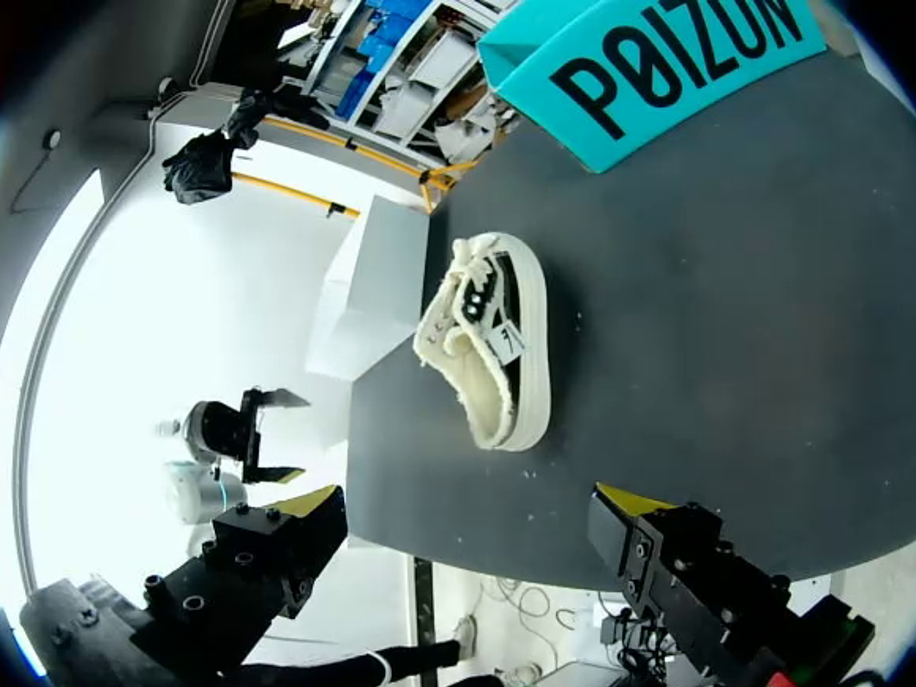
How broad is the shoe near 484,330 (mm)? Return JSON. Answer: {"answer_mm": 136}
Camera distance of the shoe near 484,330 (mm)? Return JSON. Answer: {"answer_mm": 299}
